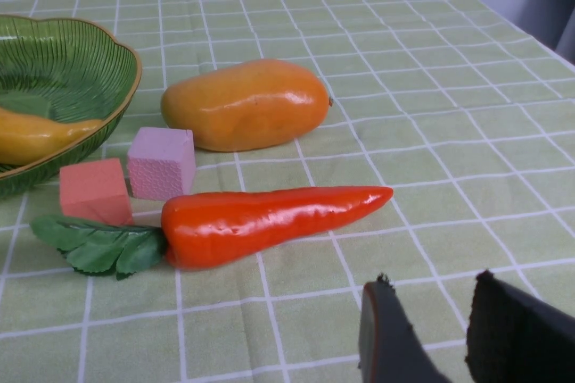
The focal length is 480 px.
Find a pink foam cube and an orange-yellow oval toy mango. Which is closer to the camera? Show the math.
Pink foam cube: at (162, 163), depth: about 30.2 cm
Orange-yellow oval toy mango: at (249, 105), depth: about 33.7 cm
Comparison: 30.2 < 33.7
Closer to the camera: pink foam cube
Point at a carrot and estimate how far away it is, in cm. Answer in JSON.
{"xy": [221, 226], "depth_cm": 26.4}
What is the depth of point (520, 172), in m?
0.348
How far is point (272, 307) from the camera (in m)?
0.263
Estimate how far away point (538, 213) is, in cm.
31.8
